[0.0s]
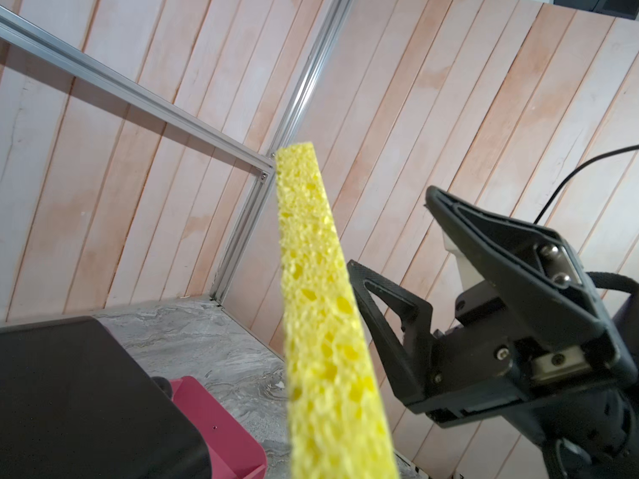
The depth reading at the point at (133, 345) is 517 mm.
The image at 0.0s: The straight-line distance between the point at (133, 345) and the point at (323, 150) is 560 mm.
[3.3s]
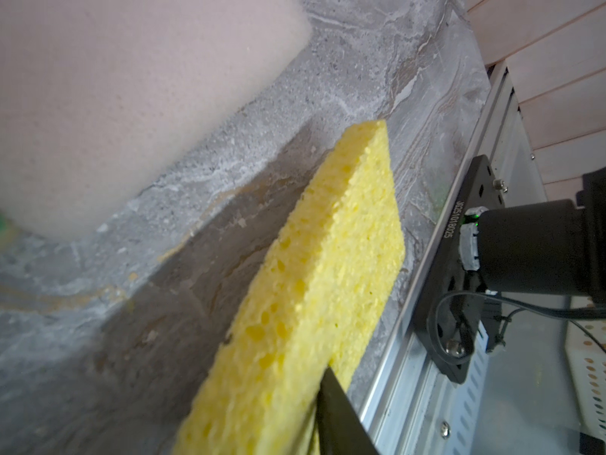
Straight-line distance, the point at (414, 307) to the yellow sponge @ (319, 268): 134 mm.
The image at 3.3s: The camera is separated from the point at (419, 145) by 204 mm.
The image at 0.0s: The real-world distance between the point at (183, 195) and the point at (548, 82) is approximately 801 mm.
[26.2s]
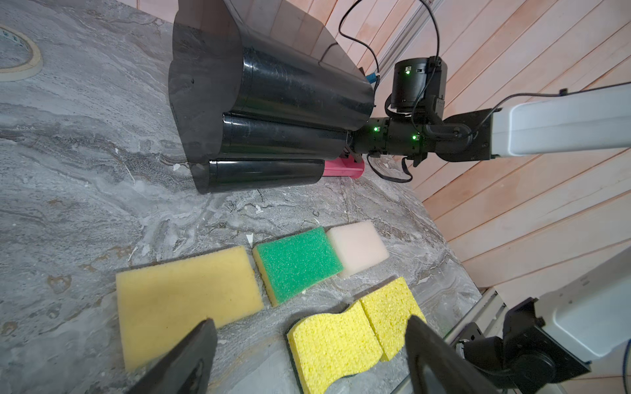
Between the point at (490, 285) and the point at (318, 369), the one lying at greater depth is the point at (490, 285).
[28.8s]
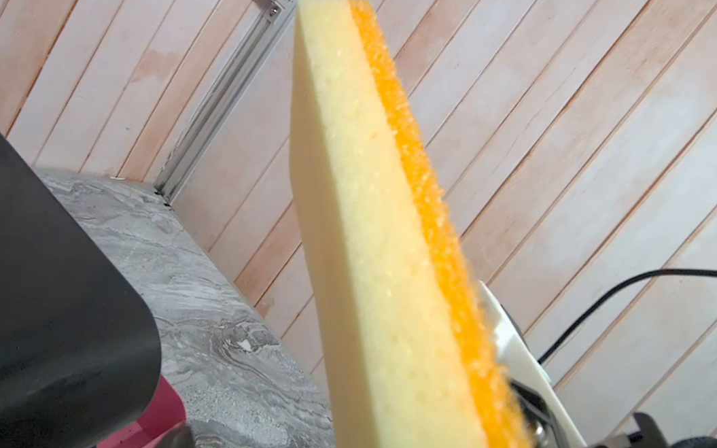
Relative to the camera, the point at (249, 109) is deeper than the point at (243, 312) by 122 mm.
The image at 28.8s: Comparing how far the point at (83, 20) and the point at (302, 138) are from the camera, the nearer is the point at (302, 138).
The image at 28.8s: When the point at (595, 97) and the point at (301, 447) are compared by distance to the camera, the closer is the point at (301, 447).
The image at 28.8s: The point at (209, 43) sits 689 mm from the camera.
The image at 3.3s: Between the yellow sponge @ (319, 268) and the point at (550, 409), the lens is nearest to the yellow sponge @ (319, 268).
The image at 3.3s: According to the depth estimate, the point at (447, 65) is 255 mm from the camera.
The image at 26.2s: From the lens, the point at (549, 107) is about 234 mm away.
